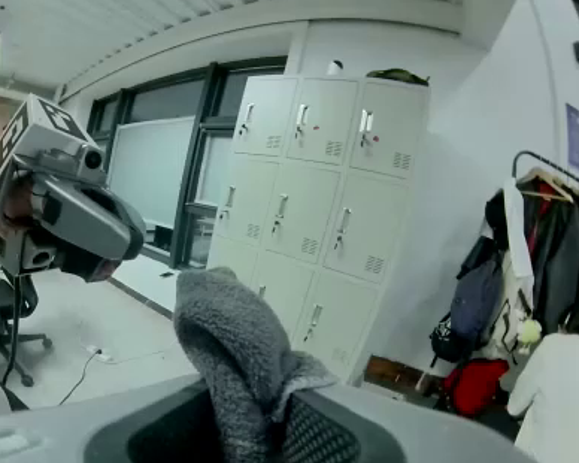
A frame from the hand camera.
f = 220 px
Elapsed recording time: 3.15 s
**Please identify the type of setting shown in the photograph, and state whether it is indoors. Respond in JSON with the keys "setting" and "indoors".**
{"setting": "office or laboratory room", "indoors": true}

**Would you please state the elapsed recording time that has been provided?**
The elapsed recording time is 3.15 s.

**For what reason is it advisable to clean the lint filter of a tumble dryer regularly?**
Regular cleaning maintains proper airflow, which helps the dryer work efficiently and reduces the risk of fire.

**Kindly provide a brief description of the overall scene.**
A gripper in the foreground holds a piece of grey, fuzzy fabric in a room with pale walls. Behind it stands a bank of light-coloured lockers beside dark-framed windows, while another robotic device is visible on the left. Clothing and bags hang from a rack on the right.

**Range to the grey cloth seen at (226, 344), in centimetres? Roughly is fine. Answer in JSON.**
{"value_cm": 8}

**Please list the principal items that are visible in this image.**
Grey cloth, gripper, robotic device, lockers, windows, clothes rack, garments, bags

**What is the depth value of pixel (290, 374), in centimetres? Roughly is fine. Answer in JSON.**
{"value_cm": 8}

